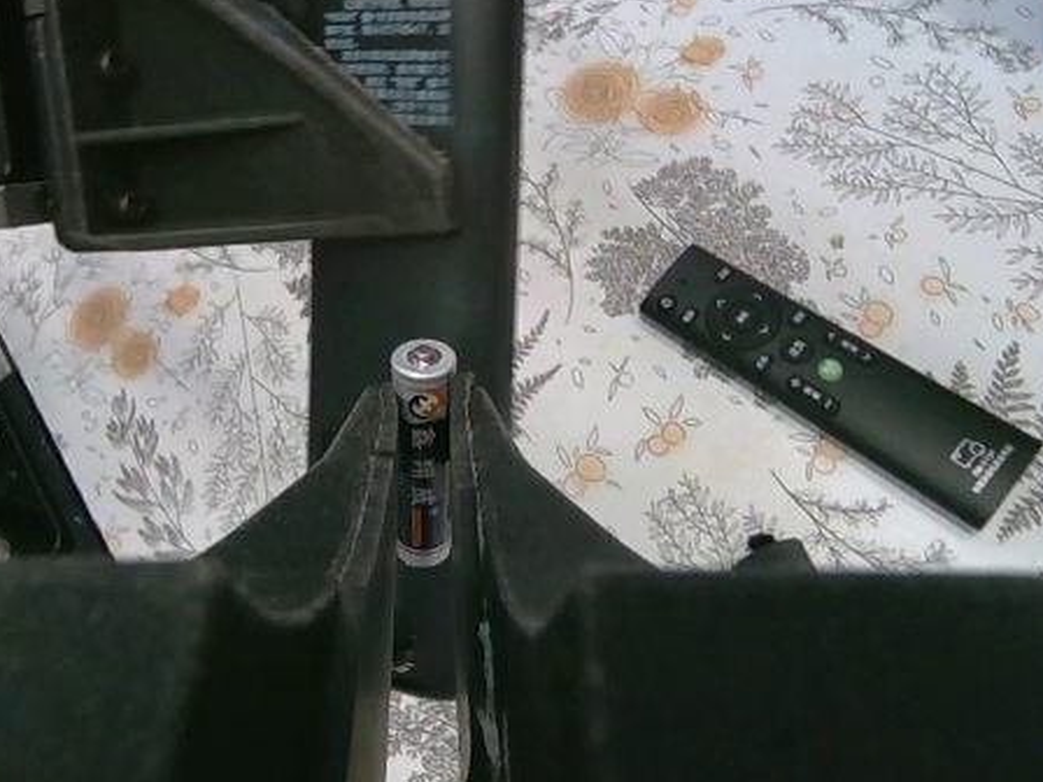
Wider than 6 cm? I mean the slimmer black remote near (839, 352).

No

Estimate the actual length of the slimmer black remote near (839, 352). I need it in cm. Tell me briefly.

Roughly 15 cm at its longest.

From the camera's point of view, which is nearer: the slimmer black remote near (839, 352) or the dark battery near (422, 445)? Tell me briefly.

The dark battery, by the look of it.

